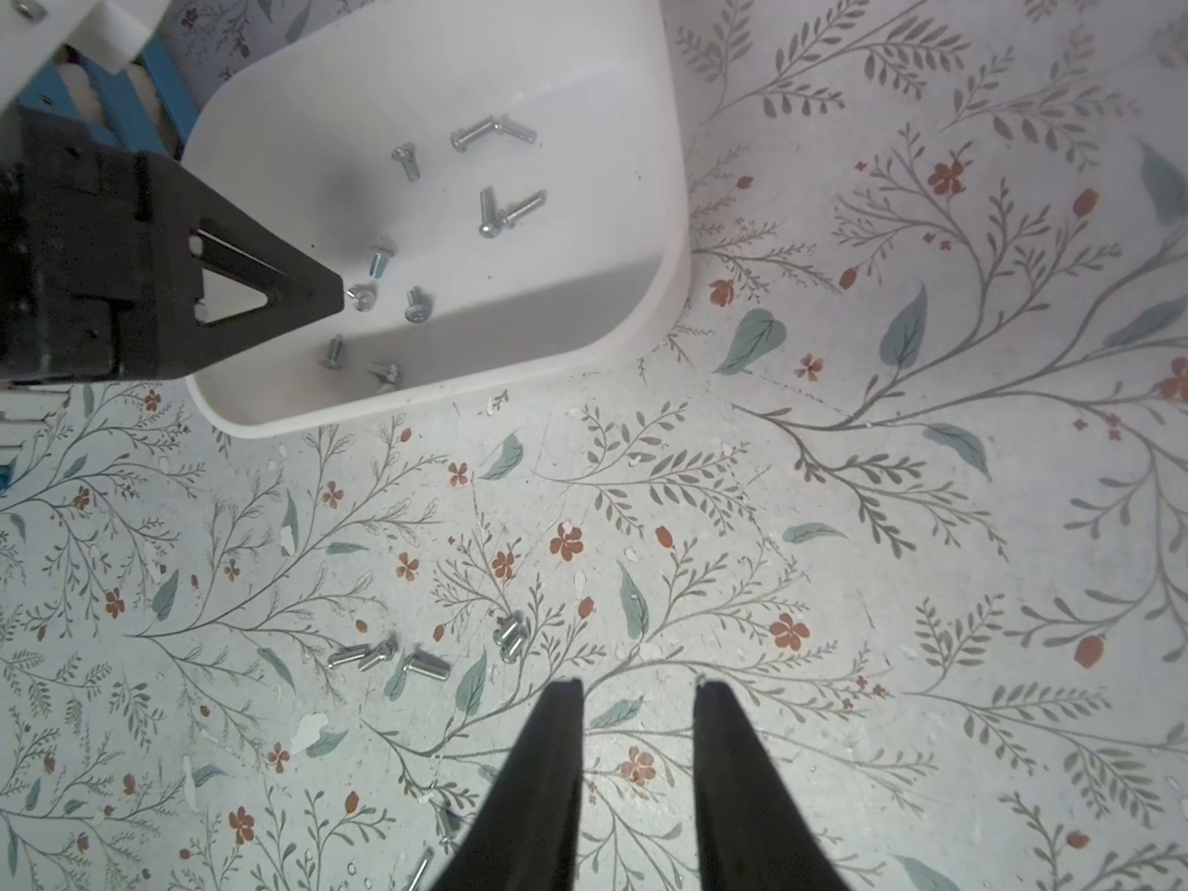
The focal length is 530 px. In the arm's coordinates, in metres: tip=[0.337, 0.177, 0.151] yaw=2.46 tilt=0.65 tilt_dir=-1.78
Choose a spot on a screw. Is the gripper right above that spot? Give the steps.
Screw: at (402, 152)
Spot straight below the gripper: (745, 575)
Error right in the image ≈ -0.182 m
Error up in the image ≈ 0.205 m
Image right, in the arm's axes = (cos(yaw), sin(yaw)) = (cos(2.46), sin(2.46)) = (-0.777, 0.630)
Image up, in the arm's axes = (-sin(yaw), cos(yaw)) = (-0.630, -0.777)
Move = error right × image right + error up × image up = -0.182 × (-0.777, 0.630) + 0.205 × (-0.630, -0.777) = (0.012, -0.274) m
New position = tip + move = (0.337, 0.177) + (0.012, -0.274) = (0.349, -0.097) m
Distance to move = √(0.012² + (-0.274)²) = 0.274 m
Lined up (within 0.02 m)? 0.274 ≥ 0.02, so no
